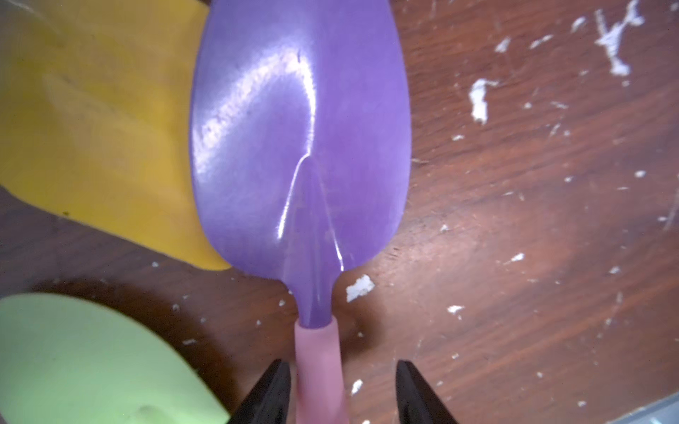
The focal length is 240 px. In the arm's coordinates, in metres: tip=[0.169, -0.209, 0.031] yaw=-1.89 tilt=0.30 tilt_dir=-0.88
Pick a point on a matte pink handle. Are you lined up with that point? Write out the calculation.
Matte pink handle: at (317, 366)
Where the gripper would land: (340, 363)
Gap right in the image: about -0.009 m
Gap up in the image: about 0.004 m
Image right, in the arm's axes = (cos(yaw), sin(yaw)) = (cos(-1.89), sin(-1.89)) = (-0.314, -0.949)
Image up, in the arm's axes = (-sin(yaw), cos(yaw)) = (0.949, -0.314)
Move = gap right * image right + gap up * image up = -0.009 * (-0.314, -0.949) + 0.004 * (0.949, -0.314) = (0.007, 0.007) m
Goal = tip + move = (0.169, -0.209) + (0.007, 0.007) = (0.176, -0.202) m
Length of the move = sqrt(0.007^2 + 0.007^2) = 0.010 m
Lined up (within 0.02 m)? 0.010 < 0.02, so yes
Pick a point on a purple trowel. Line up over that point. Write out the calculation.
Purple trowel: at (301, 147)
Where the gripper would land: (340, 363)
Gap right in the image: about -0.012 m
Gap up in the image: about 0.077 m
Image right, in the arm's axes = (cos(yaw), sin(yaw)) = (cos(-1.89), sin(-1.89)) = (-0.314, -0.949)
Image up, in the arm's axes = (-sin(yaw), cos(yaw)) = (0.949, -0.314)
Move = gap right * image right + gap up * image up = -0.012 * (-0.314, -0.949) + 0.077 * (0.949, -0.314) = (0.077, -0.013) m
Goal = tip + move = (0.169, -0.209) + (0.077, -0.013) = (0.246, -0.222) m
Length of the move = sqrt(0.077^2 + (-0.013)^2) = 0.078 m
Lined up to begin with (within 0.02 m)? 0.078 >= 0.02, so no
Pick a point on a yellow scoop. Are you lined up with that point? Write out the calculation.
Yellow scoop: at (99, 128)
Where the gripper would land: (340, 363)
Gap right in the image: about -0.073 m
Gap up in the image: about 0.083 m
Image right, in the arm's axes = (cos(yaw), sin(yaw)) = (cos(-1.89), sin(-1.89)) = (-0.314, -0.949)
Image up, in the arm's axes = (-sin(yaw), cos(yaw)) = (0.949, -0.314)
Move = gap right * image right + gap up * image up = -0.073 * (-0.314, -0.949) + 0.083 * (0.949, -0.314) = (0.102, 0.043) m
Goal = tip + move = (0.169, -0.209) + (0.102, 0.043) = (0.271, -0.166) m
Length of the move = sqrt(0.102^2 + 0.043^2) = 0.111 m
Lined up (within 0.02 m)? 0.111 >= 0.02, so no
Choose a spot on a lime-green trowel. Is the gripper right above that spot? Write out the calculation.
Lime-green trowel: at (73, 359)
Where the gripper would land: (340, 363)
Gap right in the image: about -0.101 m
Gap up in the image: about 0.007 m
Image right, in the arm's axes = (cos(yaw), sin(yaw)) = (cos(-1.89), sin(-1.89)) = (-0.314, -0.949)
Image up, in the arm's axes = (-sin(yaw), cos(yaw)) = (0.949, -0.314)
Move = gap right * image right + gap up * image up = -0.101 * (-0.314, -0.949) + 0.007 * (0.949, -0.314) = (0.038, 0.094) m
Goal = tip + move = (0.169, -0.209) + (0.038, 0.094) = (0.207, -0.115) m
Length of the move = sqrt(0.038^2 + 0.094^2) = 0.101 m
Lined up (within 0.02 m)? 0.101 >= 0.02, so no
